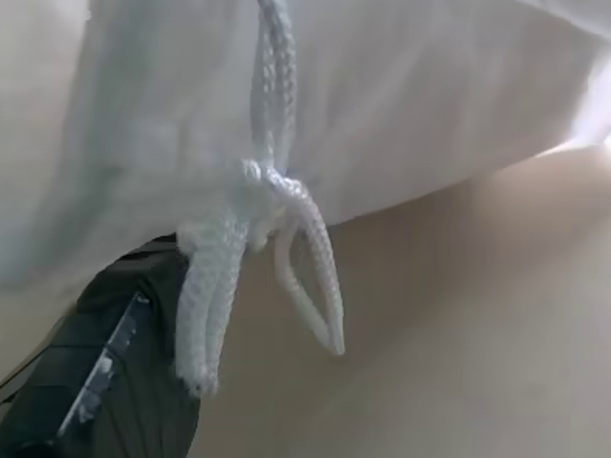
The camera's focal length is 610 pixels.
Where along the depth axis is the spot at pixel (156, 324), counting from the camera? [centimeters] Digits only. 7
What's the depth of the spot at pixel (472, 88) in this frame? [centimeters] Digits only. 14
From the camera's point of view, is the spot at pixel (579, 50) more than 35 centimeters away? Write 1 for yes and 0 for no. 0
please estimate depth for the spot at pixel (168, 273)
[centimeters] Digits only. 8
